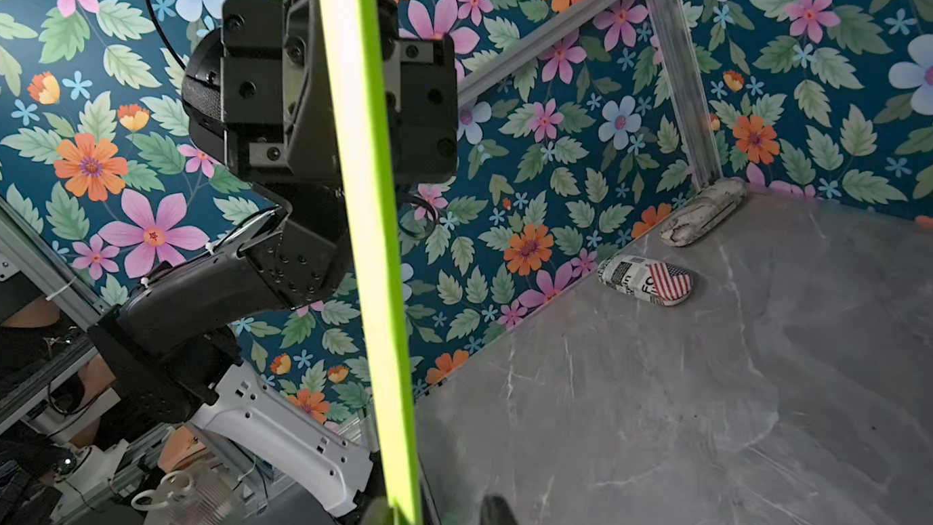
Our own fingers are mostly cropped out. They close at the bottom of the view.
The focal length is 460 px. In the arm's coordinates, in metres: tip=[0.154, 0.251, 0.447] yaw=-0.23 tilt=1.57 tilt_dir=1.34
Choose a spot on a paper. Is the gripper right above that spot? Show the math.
Paper: pixel (364, 220)
Where the gripper would land: below the image
Gap right in the image ~ 0.020 m
Gap up in the image ~ 0.003 m
Image right, in the arm's axes = (cos(yaw), sin(yaw)) = (cos(-0.23), sin(-0.23)) = (0.974, -0.228)
Image up, in the arm's axes = (-sin(yaw), cos(yaw)) = (0.228, 0.974)
Move = gap right * image right + gap up * image up = 0.020 * (0.974, -0.228) + 0.003 * (0.228, 0.974) = (0.020, -0.002) m
Target = tip + move = (0.154, 0.251) + (0.020, -0.002) = (0.174, 0.249) m
Length of the move = sqrt(0.020**2 + (-0.002)**2) = 0.02010 m
Lined up (within 0.02 m)? 0.02010 >= 0.02, so no
